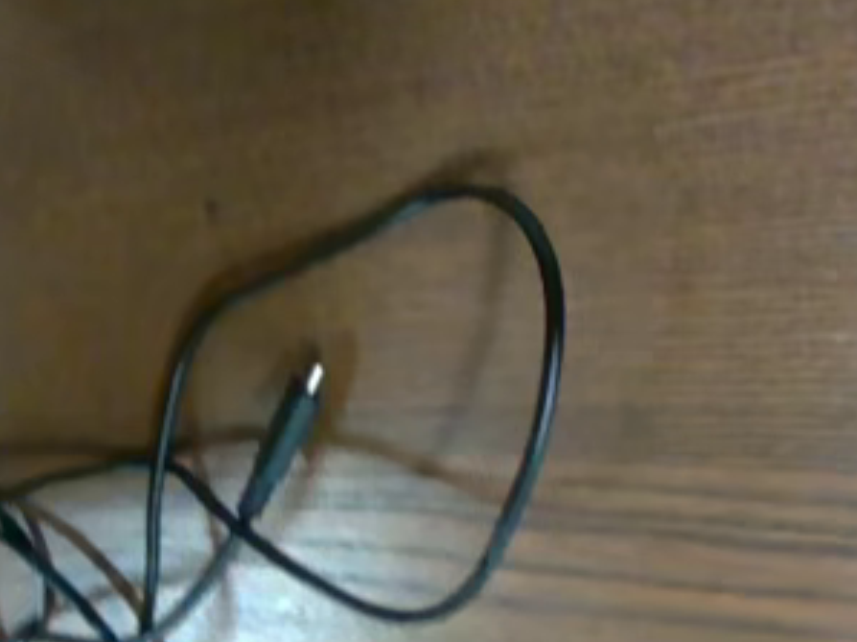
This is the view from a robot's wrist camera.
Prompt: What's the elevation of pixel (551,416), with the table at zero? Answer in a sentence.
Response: Pixel (551,416) is 0.0cm above the table.

